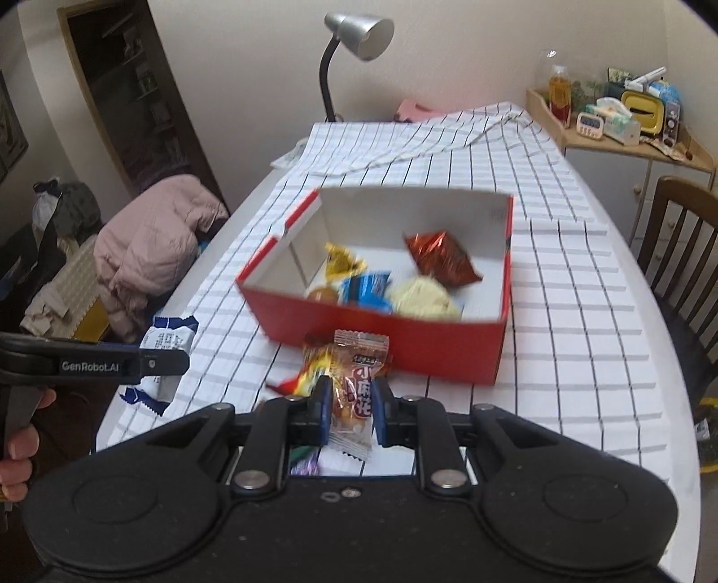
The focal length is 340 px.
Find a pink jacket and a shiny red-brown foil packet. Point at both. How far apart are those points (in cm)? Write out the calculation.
Pink jacket: at (146, 250), depth ~ 95.2 cm
Shiny red-brown foil packet: at (439, 258), depth ~ 40.2 cm
Offset across the image ~ 80.7 cm
Depth offset = 95.2 - 40.2 = 55.0 cm
Total distance = sqrt(offset across the image**2 + depth offset**2) = sqrt(80.7**2 + 55.0**2) = 97.7 cm
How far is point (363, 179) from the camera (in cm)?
71.0
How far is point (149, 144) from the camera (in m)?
2.821
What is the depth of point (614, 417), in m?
0.253
